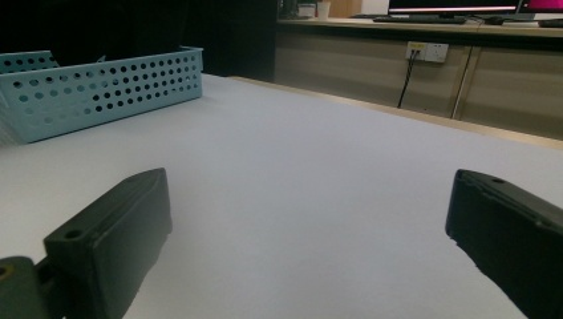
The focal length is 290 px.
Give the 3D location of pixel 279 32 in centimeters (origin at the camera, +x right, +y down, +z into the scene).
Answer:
(-0.9, -75.9, 172.6)

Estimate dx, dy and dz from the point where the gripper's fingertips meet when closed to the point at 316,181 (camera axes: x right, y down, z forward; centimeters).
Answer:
(2.6, 1.5, 16.9)

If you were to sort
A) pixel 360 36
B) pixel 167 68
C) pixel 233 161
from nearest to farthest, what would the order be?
pixel 233 161 → pixel 167 68 → pixel 360 36

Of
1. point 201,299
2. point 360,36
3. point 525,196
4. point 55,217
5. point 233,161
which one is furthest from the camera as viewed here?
point 360,36

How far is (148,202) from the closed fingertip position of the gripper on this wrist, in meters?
0.06

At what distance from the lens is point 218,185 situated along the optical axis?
27.6 centimetres

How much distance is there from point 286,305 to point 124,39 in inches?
17.57

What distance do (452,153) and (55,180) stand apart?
42.5cm

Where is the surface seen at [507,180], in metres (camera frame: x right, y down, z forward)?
(0.222, 0.020, 0.280)

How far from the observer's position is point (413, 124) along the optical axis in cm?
41.0

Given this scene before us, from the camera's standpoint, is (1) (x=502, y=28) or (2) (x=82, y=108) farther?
(1) (x=502, y=28)

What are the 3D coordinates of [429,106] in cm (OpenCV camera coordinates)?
(72.4, -25.4, 140.1)

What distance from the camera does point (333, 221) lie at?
0.23m

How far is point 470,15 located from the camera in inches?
57.88

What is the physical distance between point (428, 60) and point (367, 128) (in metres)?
1.14

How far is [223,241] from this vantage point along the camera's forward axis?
0.21 metres

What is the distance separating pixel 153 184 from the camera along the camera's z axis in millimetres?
80

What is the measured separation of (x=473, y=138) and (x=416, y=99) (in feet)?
3.83

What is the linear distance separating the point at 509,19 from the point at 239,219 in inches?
66.76

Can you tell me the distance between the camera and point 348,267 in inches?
7.46

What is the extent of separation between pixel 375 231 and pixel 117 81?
1.287 feet

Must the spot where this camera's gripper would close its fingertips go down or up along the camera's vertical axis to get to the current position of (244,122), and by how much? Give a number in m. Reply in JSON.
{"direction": "up", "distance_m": 0.059}

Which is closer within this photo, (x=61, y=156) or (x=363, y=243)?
(x=363, y=243)

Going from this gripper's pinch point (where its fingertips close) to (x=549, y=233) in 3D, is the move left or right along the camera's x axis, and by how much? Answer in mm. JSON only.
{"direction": "right", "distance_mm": 48}

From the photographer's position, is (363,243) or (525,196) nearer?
(525,196)

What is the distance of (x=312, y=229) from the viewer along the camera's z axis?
0.728ft

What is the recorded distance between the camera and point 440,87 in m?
1.34
